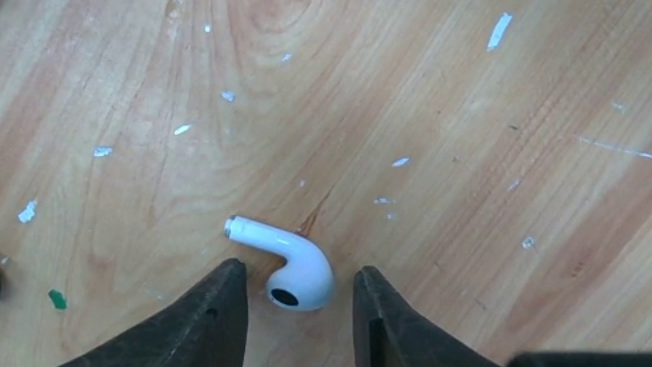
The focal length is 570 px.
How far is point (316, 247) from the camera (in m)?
0.147
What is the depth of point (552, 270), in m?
0.151
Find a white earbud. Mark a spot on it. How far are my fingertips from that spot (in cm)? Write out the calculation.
Where the fingertips would meet: pixel (297, 277), depth ≈ 14.9 cm
White earbud: pixel (295, 275), depth ≈ 14.5 cm
Ahead = object depth − fingertip depth = 14.5 − 14.9 = -0.4 cm
Right of the fingertips ≈ -0.1 cm
Down from the fingertips ≈ -0.1 cm
Straight-line distance = √(ahead² + right² + down²) = √((-0.4)² + (-0.1)² + (-0.1)²) = 0.4 cm
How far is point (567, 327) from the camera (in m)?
0.156
